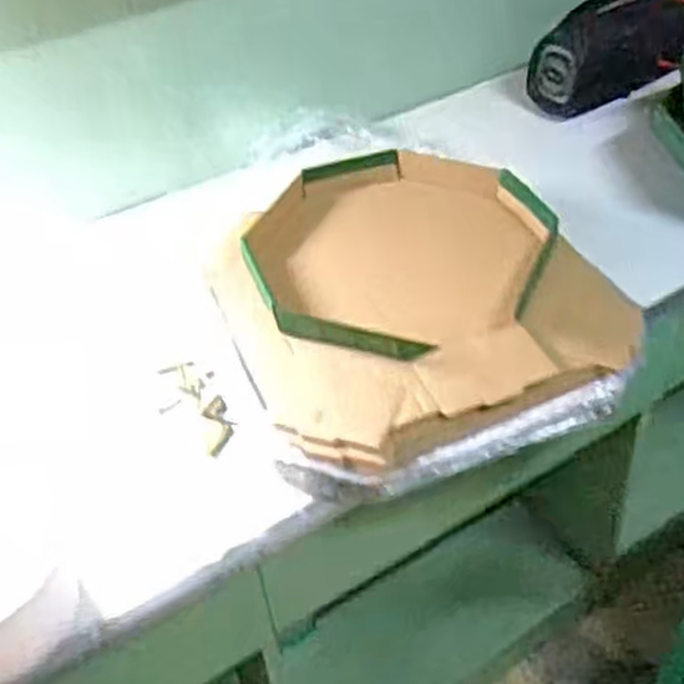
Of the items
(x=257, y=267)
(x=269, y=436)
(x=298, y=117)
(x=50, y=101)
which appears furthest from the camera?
(x=298, y=117)

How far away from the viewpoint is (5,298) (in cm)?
108.3

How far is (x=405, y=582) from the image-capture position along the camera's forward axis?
1.433 m

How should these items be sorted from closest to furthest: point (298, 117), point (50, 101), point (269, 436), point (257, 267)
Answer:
1. point (269, 436)
2. point (257, 267)
3. point (50, 101)
4. point (298, 117)

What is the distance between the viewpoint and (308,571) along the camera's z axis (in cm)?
137.7

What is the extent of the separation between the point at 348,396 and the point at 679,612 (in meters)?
0.872

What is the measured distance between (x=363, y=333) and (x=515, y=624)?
787 millimetres

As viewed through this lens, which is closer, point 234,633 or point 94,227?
point 94,227

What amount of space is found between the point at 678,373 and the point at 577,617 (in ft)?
1.625

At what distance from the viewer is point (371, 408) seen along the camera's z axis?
830 mm

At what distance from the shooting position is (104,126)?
1.156 metres

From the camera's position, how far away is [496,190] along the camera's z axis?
105.1 centimetres

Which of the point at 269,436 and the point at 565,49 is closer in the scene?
the point at 269,436

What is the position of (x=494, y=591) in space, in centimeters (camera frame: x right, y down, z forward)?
(25.3, 41.4, 146.3)

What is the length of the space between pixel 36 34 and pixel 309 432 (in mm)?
590

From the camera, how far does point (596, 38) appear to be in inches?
51.81

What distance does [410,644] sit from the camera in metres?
1.417

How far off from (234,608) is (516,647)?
0.470 metres

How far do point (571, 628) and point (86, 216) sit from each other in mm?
984

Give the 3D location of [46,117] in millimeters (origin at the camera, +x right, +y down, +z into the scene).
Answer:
(-354, -269, 1125)

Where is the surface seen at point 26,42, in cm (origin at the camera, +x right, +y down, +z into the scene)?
(-35.7, -33.9, 106.7)

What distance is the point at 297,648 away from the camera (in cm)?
135.7
